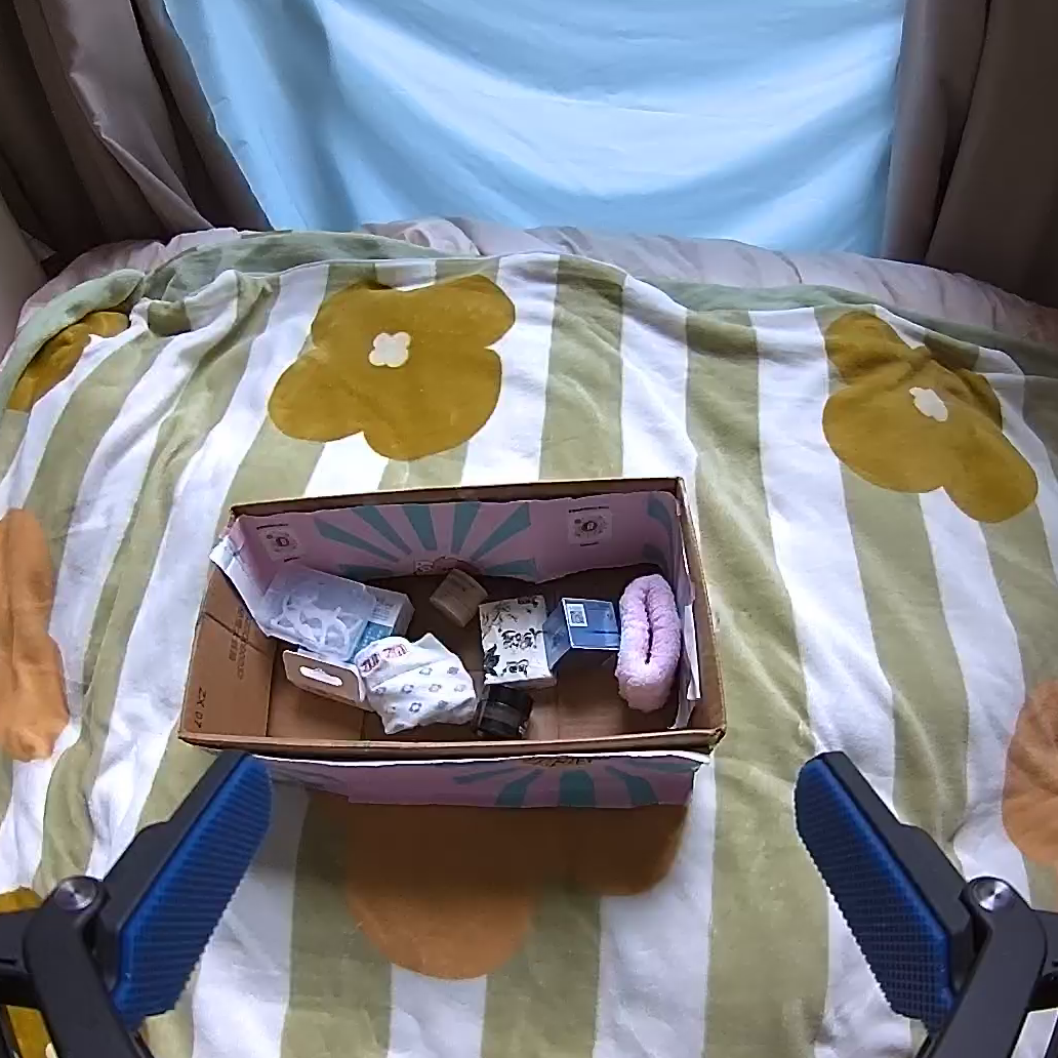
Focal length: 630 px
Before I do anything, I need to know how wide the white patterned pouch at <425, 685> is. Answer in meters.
Roughly 0.074 meters.
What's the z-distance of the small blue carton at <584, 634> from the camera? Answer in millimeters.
Roughly 401 millimeters.
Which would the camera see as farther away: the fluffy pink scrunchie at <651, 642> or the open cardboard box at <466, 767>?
The fluffy pink scrunchie.
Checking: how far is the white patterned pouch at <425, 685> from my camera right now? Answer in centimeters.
Roughly 39.6 centimeters.
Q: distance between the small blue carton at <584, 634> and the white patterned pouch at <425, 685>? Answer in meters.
Roughly 0.107 meters.
